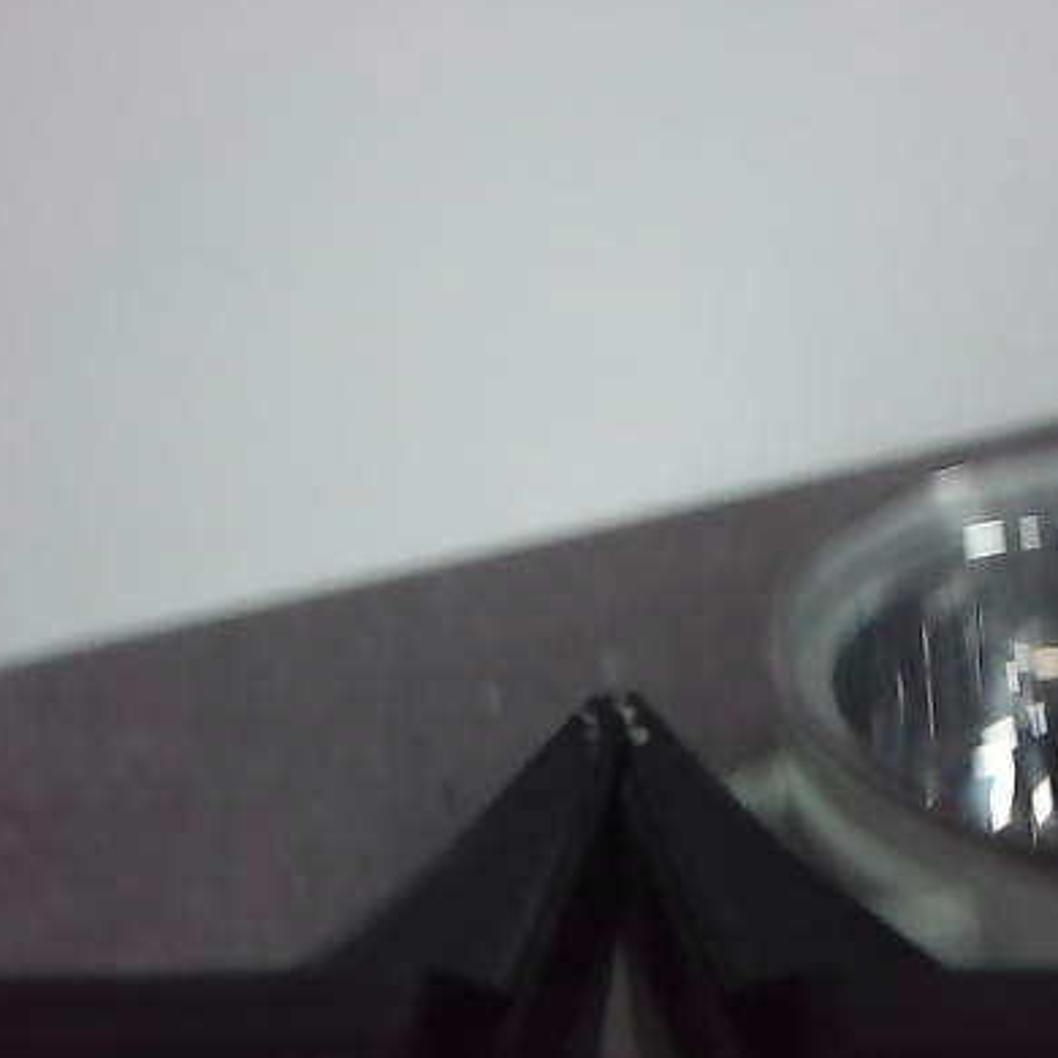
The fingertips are 24 centimetres off the tabletop.
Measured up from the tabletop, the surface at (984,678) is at 9 centimetres.
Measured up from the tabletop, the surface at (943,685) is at 9 centimetres.
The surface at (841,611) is 13 centimetres above the tabletop.
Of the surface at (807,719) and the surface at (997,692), the surface at (807,719) is higher.
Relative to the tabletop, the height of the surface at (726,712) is 0 centimetres.
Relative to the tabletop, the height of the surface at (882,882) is 12 centimetres.
